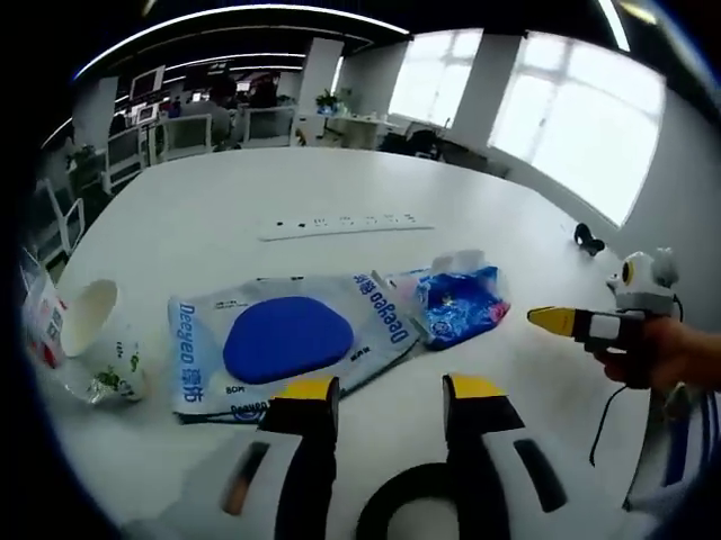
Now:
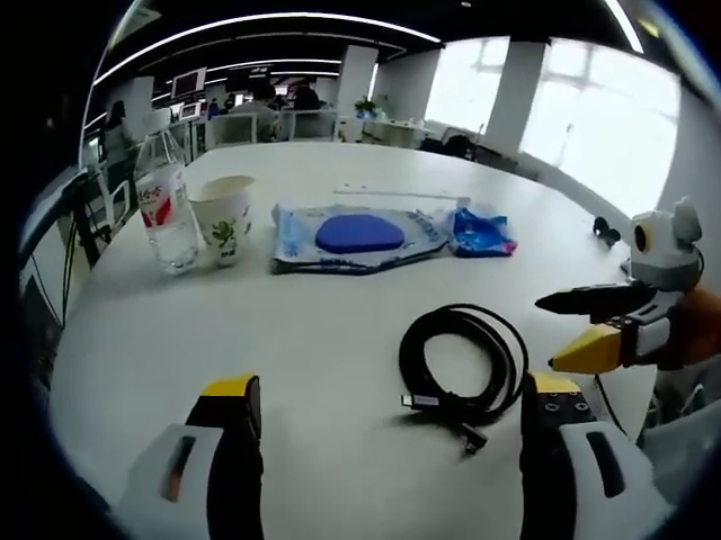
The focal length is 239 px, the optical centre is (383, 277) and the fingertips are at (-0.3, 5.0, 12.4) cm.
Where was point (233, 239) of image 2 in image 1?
[123, 382]
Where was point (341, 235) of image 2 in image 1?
[262, 349]
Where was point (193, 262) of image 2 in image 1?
[100, 396]
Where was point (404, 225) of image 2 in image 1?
[353, 311]
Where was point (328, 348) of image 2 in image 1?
out of view
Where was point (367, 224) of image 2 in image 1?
[299, 317]
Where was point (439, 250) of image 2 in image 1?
[407, 353]
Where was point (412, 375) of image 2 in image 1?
out of view
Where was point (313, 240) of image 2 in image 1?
[222, 362]
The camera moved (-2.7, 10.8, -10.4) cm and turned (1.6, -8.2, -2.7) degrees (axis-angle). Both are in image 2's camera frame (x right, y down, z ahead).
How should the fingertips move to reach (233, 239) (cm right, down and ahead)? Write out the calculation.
Same point in image 1: (123, 382)
Lens distortion: too large to triangulate
Depth by eye ≈ 20.3 cm
Right of the camera ≈ -15.0 cm
Down from the camera ≈ -3.9 cm
From the fingertips = (right, down, depth) - fingertips = (-15.0, -3.9, 20.3) - (-0.3, 5.0, 12.4) = (-14.7, -8.9, 7.9) cm
Would closing now pinch that exact spot? no
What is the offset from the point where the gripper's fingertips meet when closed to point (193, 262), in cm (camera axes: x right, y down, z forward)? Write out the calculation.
Same point in image 1: (100, 396)
Lens distortion: too large to triangulate
Depth by eye ≈ 20.8 cm
Right of the camera ≈ -21.7 cm
Down from the camera ≈ -1.7 cm
From the fingertips = (right, down, depth) - fingertips = (-21.7, -1.7, 20.8) - (-0.3, 5.0, 12.4) = (-21.4, -6.7, 8.4) cm
Would closing now pinch that exact spot? no
